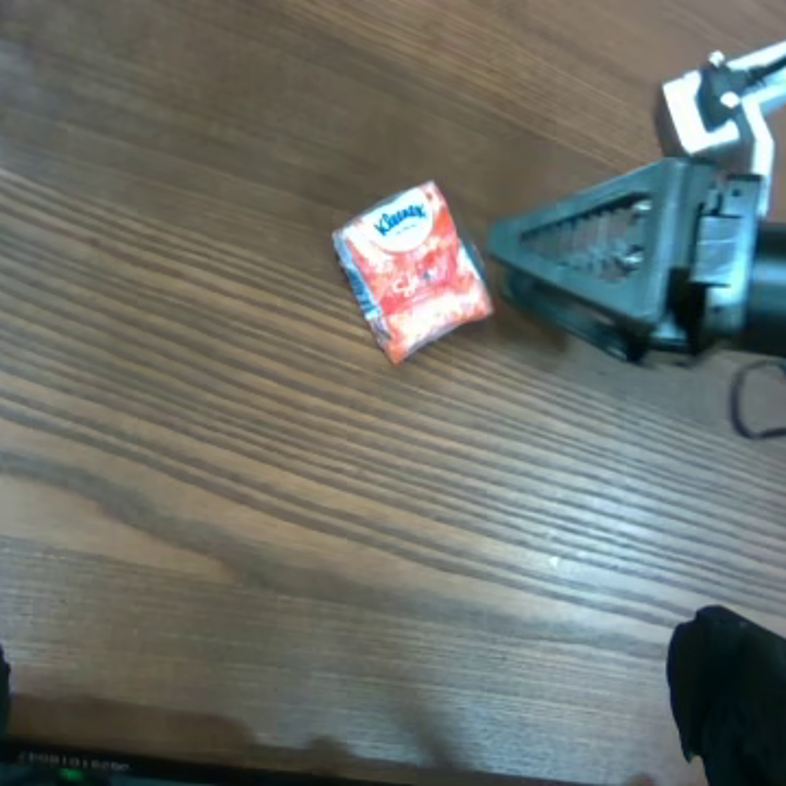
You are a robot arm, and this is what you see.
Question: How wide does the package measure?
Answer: ~5.7 cm

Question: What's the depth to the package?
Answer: ~32.8 cm

